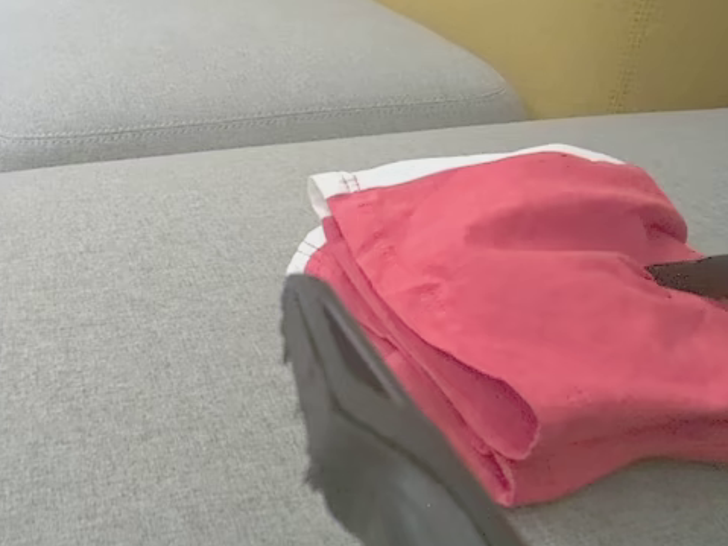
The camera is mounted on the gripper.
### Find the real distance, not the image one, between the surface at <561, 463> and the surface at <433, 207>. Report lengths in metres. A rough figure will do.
0.11 m

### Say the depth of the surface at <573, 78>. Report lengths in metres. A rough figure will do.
0.81 m

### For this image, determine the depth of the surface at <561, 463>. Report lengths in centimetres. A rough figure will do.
27 cm

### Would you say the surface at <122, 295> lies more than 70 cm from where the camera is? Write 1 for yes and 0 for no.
0

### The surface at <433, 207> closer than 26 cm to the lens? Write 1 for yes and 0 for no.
0

